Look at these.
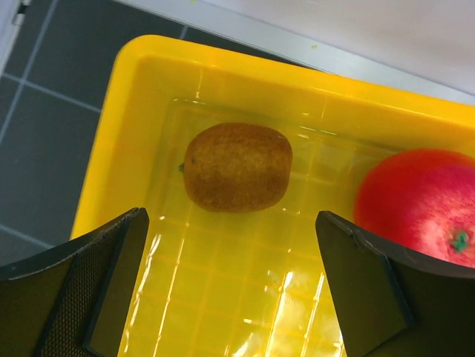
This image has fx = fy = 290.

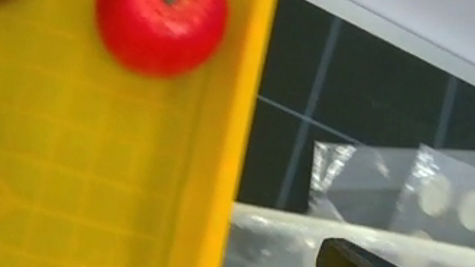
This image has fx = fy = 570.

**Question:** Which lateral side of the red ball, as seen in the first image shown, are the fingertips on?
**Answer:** Left

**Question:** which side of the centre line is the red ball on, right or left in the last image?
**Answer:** Left

